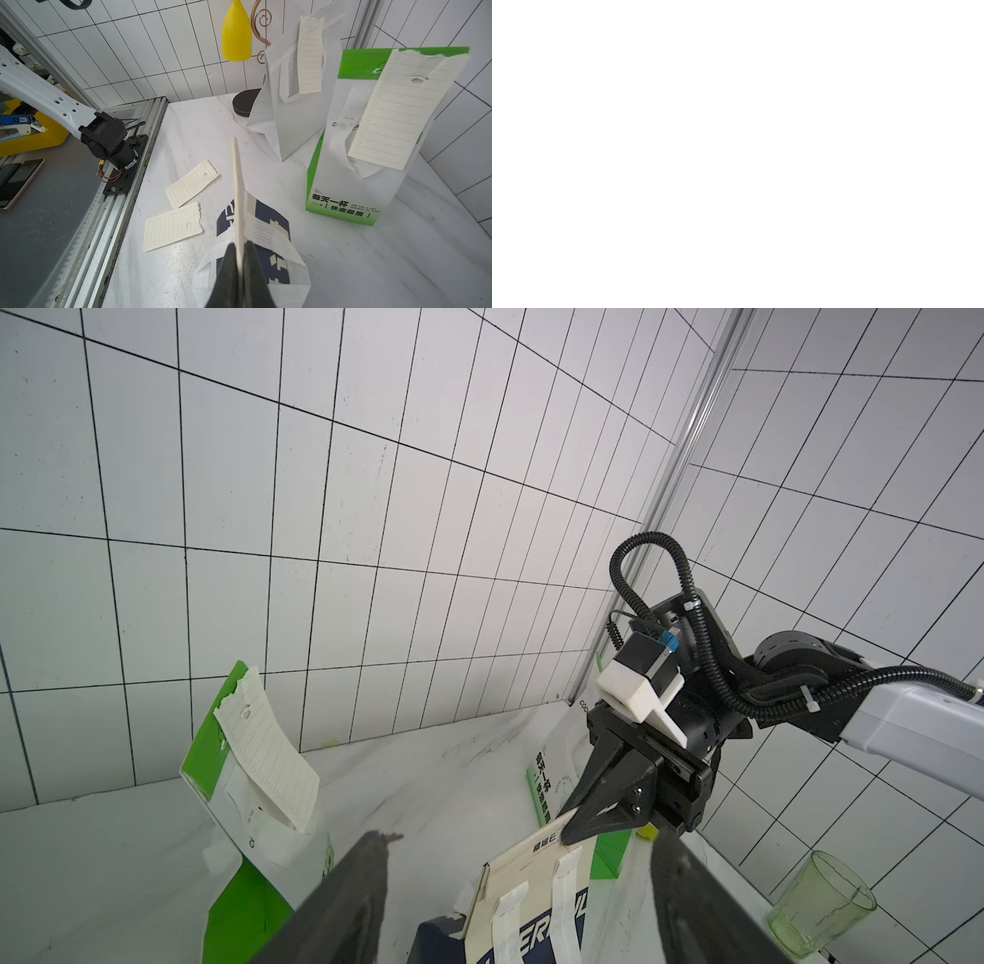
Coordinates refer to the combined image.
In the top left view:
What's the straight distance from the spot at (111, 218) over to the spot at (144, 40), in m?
approximately 0.496m
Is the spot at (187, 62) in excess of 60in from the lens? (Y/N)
N
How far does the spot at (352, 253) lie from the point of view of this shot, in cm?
approximately 31.1cm
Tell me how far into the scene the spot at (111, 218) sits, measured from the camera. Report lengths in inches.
approximately 16.5in
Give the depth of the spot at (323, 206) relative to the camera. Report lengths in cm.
approximately 33.3cm
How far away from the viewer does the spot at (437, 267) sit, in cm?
approximately 28.3cm
